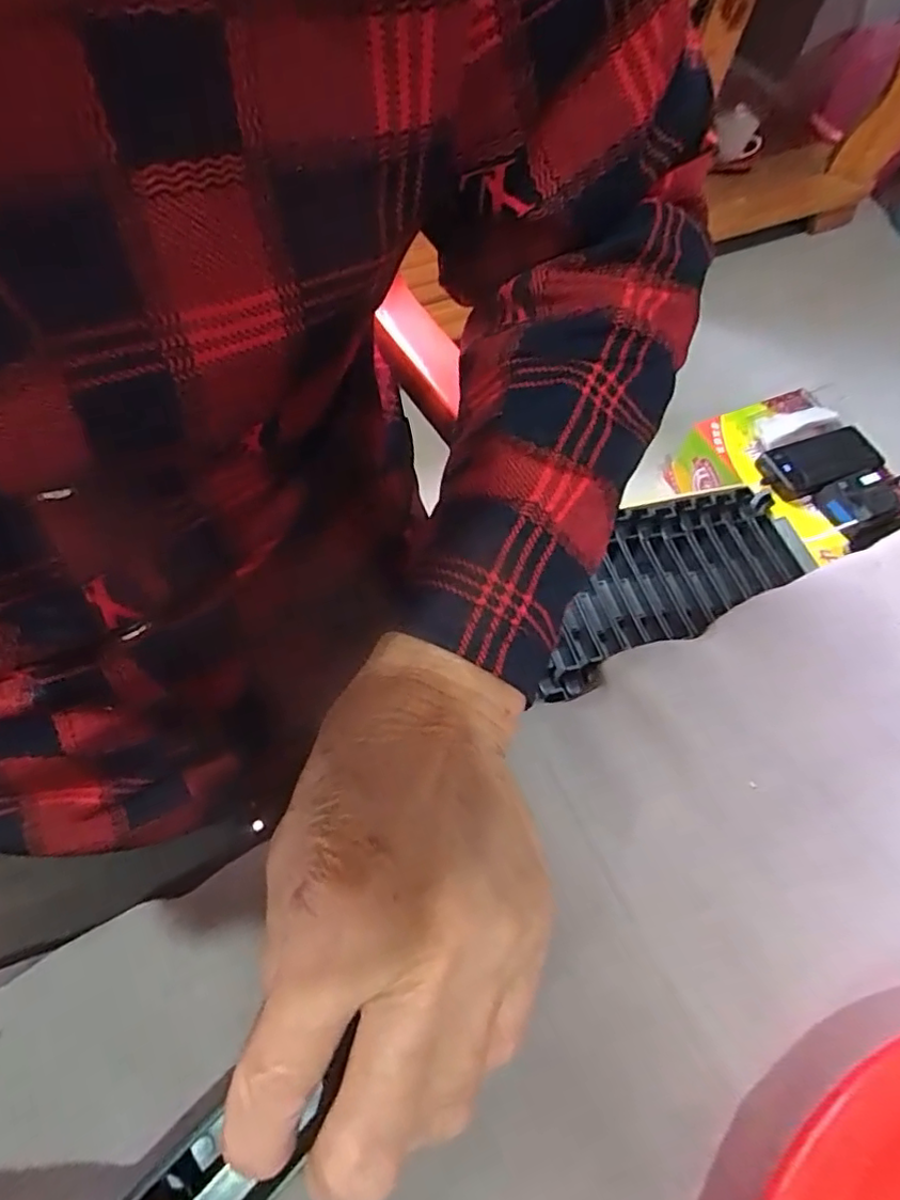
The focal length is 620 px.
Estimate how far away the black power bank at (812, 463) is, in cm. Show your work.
Edge pixels: (762, 482), (871, 443)
True span ≈ 15.8 cm
Span in the image = √((871 − 762)² + (482 − 443)²) = 116 px
Depth = focal length × true span / span in the image = 620 × 15.8 / 116 = 84.4 cm
